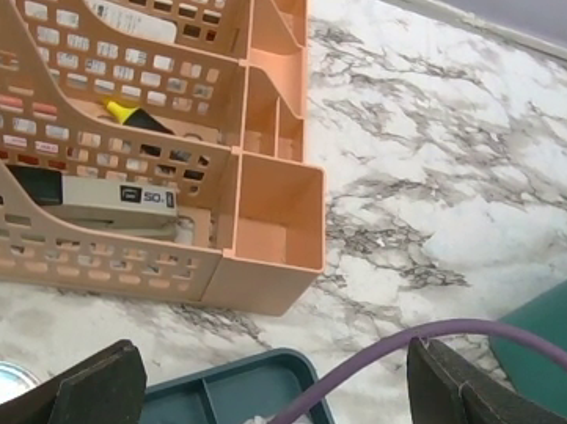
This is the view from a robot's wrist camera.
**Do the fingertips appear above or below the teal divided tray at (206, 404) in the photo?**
Above.

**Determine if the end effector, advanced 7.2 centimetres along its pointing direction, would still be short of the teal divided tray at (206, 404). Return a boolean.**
True

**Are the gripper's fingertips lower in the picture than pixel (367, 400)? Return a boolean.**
False.

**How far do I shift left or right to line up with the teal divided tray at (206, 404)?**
5.9 centimetres to the left.

